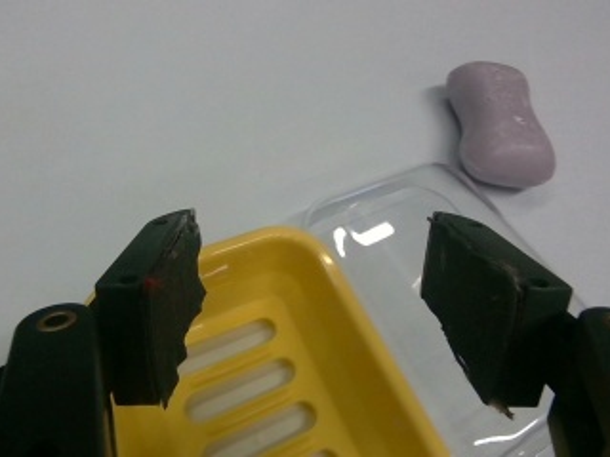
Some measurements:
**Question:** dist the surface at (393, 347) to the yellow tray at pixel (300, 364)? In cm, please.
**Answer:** 4.4 cm.

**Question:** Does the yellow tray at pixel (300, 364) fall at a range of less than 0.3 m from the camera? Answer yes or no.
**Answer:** Yes.

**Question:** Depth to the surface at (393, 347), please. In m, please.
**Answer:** 0.179 m.

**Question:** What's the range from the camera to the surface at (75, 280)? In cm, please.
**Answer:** 17.2 cm.

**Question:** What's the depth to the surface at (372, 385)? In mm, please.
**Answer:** 142 mm.

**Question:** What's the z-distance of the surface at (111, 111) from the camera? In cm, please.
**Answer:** 23.0 cm.

